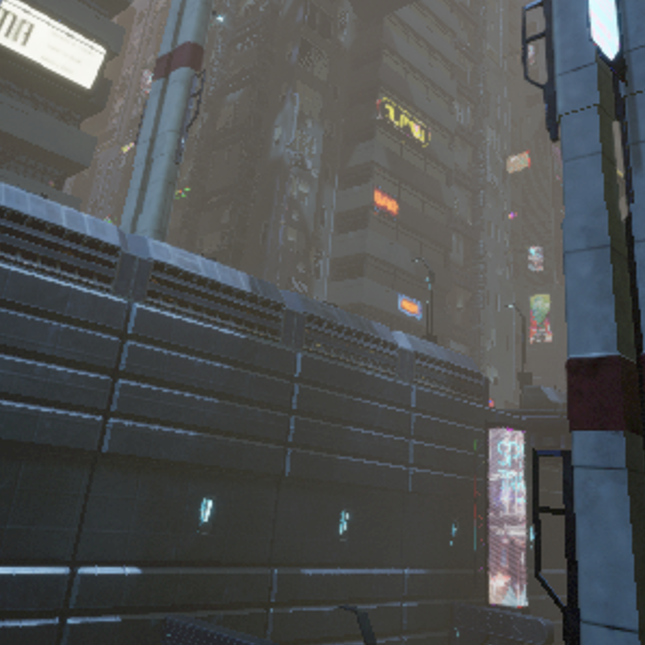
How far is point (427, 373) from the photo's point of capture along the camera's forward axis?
27719mm

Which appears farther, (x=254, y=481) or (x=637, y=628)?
(x=254, y=481)

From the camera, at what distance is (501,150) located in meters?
60.6

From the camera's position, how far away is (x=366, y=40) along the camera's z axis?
44.7 m

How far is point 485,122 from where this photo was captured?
59.2 metres

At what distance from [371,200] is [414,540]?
69.9 ft

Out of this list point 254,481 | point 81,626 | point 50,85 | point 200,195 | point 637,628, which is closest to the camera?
point 637,628

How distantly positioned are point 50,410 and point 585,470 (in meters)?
11.4

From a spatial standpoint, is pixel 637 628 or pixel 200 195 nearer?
pixel 637 628

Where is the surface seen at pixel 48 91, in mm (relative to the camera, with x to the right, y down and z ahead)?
(-12159, -10320, 29508)

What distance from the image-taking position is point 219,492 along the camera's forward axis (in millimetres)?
19781

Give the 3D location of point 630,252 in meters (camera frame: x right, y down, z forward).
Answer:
(5.14, -1.24, 11.45)

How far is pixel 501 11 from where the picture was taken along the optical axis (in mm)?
63450

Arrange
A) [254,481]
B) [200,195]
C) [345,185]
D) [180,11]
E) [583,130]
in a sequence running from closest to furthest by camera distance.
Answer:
1. [583,130]
2. [254,481]
3. [180,11]
4. [200,195]
5. [345,185]

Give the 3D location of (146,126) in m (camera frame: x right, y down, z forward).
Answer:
(-6.23, -7.01, 23.68)

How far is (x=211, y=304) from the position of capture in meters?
20.2

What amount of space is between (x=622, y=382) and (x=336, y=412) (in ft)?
43.2

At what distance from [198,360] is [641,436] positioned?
1166 cm

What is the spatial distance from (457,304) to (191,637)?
1696 inches

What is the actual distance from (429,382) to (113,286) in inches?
564

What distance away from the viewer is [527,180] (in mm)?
65584

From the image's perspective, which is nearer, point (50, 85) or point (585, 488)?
point (585, 488)

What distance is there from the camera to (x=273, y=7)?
40.6m
